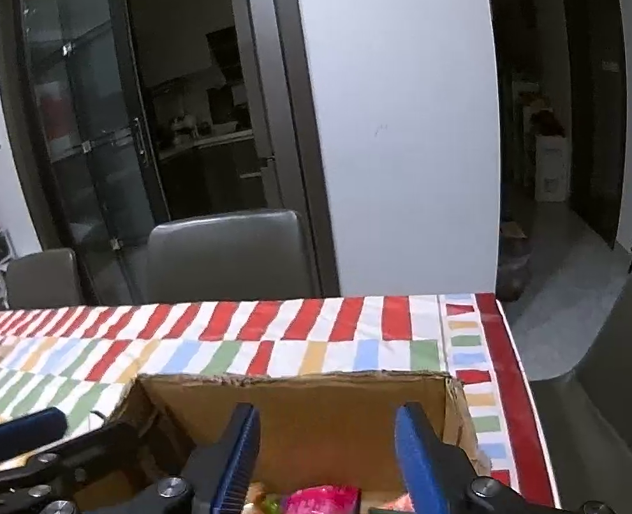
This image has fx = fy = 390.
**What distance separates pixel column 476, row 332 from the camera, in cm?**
48.4 centimeters

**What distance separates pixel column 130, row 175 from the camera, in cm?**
160.0 centimeters

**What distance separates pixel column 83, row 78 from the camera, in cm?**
141.9 centimeters

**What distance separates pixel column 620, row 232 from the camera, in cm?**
199.1 centimeters

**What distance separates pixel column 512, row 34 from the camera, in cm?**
306.3 centimeters

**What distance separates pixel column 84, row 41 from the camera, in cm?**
133.7 centimeters

